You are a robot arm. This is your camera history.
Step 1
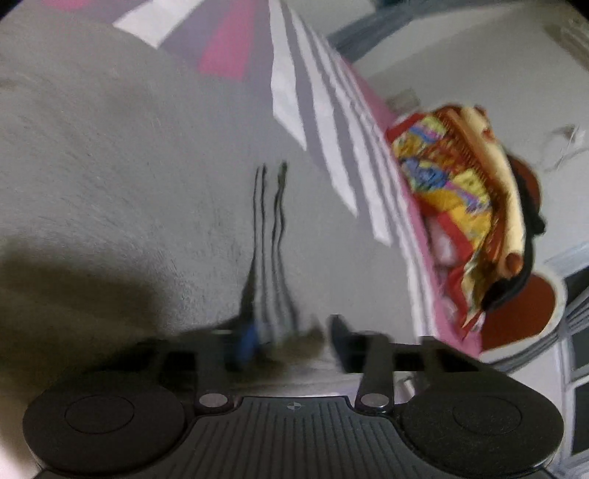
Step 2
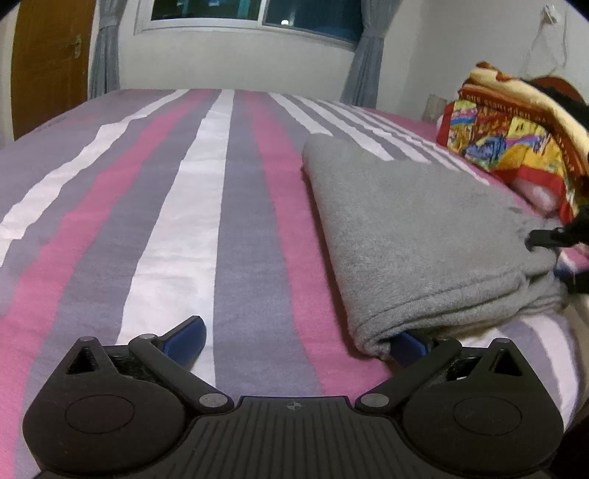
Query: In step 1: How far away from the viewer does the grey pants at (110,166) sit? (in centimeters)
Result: 10.7 centimeters
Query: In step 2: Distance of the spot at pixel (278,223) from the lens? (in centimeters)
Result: 21.9 centimeters
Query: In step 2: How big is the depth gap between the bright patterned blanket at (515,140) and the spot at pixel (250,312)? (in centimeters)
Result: 41.7 centimeters
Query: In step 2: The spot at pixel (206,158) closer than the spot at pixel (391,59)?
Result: yep
